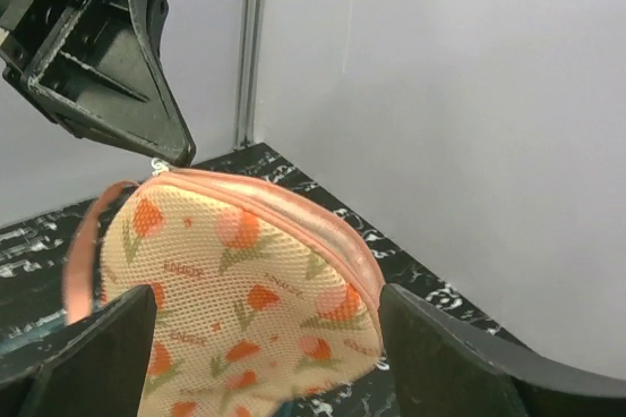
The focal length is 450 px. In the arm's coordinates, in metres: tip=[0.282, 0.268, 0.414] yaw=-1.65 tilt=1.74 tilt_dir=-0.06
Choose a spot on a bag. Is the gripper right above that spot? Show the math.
Bag: pixel (267, 286)
Where the gripper would land: below the picture
Error right in the picture: about 0.007 m
Error up in the picture: about 0.060 m
Picture right, in the arm's axes = (cos(yaw), sin(yaw)) = (cos(-1.65), sin(-1.65)) = (-0.079, -0.997)
Picture up, in the arm's axes = (-sin(yaw), cos(yaw)) = (0.997, -0.079)
Move = error right * picture right + error up * picture up = 0.007 * (-0.079, -0.997) + 0.060 * (0.997, -0.079) = (0.059, -0.012) m
Target = tip + move = (0.282, 0.268) + (0.059, -0.012) = (0.341, 0.256) m
Distance to move = sqrt(0.059^2 + (-0.012)^2) = 0.060 m
Lined up (within 0.02 m)? 0.060 >= 0.02, so no
